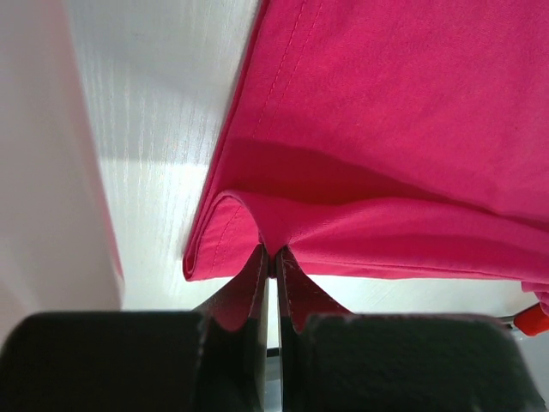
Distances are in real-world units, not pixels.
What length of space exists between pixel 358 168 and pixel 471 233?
144mm

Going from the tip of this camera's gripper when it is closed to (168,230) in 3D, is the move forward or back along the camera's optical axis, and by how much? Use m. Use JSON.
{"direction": "forward", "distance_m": 0.055}

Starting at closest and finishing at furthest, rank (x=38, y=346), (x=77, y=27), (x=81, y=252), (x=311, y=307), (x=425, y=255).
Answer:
(x=38, y=346) < (x=311, y=307) < (x=77, y=27) < (x=81, y=252) < (x=425, y=255)

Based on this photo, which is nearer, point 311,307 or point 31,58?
point 311,307

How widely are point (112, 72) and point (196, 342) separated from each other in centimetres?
12.2

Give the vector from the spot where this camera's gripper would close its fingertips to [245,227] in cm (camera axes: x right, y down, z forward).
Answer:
(-1.7, -0.7, 5.4)

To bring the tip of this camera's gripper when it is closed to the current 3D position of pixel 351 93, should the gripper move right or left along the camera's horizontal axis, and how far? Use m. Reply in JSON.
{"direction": "right", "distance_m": 0.036}

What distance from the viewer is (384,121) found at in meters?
0.171

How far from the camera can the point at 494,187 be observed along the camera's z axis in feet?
0.779

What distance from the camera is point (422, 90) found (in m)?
0.162

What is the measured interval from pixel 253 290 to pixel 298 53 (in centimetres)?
9.4

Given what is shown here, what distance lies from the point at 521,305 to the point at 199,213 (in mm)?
613

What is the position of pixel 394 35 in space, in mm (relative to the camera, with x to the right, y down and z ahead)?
(48, -71, 135)

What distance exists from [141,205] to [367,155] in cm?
12.7

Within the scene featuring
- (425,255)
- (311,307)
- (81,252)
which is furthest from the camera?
(425,255)

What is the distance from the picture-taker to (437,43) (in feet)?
0.469

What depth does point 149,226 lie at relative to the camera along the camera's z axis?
0.645 ft

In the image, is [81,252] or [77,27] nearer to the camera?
[77,27]

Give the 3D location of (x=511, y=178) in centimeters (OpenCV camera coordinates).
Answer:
(16.5, -2.3, 23.3)

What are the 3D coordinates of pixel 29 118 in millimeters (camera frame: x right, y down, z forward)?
(-96, -36, 129)

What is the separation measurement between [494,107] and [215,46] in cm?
15.2

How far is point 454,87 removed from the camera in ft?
0.540

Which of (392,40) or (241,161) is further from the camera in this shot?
(241,161)

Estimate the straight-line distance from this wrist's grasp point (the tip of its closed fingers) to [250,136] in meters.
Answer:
0.054

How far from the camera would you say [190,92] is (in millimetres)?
135

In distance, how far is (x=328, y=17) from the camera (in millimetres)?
123

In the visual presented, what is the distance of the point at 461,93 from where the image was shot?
16.9cm
